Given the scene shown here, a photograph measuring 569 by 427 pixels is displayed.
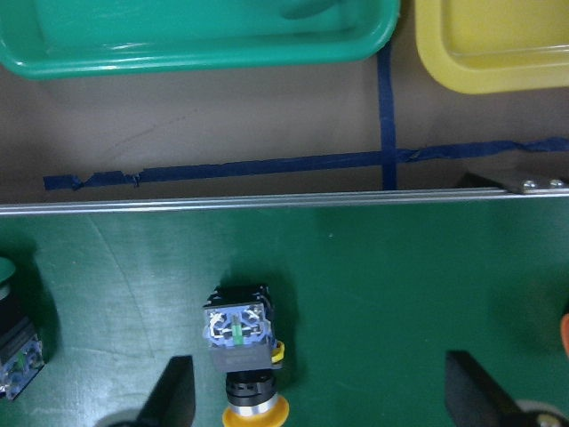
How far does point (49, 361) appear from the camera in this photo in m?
0.256

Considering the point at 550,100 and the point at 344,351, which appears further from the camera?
the point at 550,100

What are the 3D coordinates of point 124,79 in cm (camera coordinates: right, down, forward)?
(-10.9, -9.0, 27.8)

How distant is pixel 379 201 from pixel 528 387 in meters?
0.149

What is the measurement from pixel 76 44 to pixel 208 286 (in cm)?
18.2

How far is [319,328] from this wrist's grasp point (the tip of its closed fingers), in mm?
84

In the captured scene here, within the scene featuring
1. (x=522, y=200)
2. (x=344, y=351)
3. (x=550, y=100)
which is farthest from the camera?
(x=550, y=100)

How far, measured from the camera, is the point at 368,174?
28.9cm

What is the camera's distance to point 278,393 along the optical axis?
0.255 m

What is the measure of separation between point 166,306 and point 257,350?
6.3 cm

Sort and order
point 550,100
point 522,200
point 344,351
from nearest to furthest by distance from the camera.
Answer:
1. point 522,200
2. point 344,351
3. point 550,100

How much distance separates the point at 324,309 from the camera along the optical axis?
0.787ft

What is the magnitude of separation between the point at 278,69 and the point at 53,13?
0.491 feet

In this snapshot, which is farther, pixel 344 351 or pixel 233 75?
pixel 233 75

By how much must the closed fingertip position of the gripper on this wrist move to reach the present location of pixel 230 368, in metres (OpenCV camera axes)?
(-0.041, 0.025, 0.060)

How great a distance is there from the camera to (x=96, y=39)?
26.9cm

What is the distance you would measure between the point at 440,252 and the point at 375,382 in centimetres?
9.0

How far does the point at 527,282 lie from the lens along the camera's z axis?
0.230 m

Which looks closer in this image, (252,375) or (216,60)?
(252,375)

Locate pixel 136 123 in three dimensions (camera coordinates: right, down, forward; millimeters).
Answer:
(-103, -62, 285)

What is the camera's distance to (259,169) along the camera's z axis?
0.953 ft

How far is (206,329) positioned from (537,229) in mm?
184

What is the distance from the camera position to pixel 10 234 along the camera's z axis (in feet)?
0.771

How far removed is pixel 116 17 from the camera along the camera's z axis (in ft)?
0.871

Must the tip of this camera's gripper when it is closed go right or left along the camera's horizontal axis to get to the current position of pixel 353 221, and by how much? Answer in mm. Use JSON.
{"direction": "right", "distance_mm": 25}

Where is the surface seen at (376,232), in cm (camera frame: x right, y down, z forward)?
(4.9, 1.0, 22.6)

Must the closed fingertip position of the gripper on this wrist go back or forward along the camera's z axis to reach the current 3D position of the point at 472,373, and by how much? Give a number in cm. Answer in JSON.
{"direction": "back", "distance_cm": 3.4}
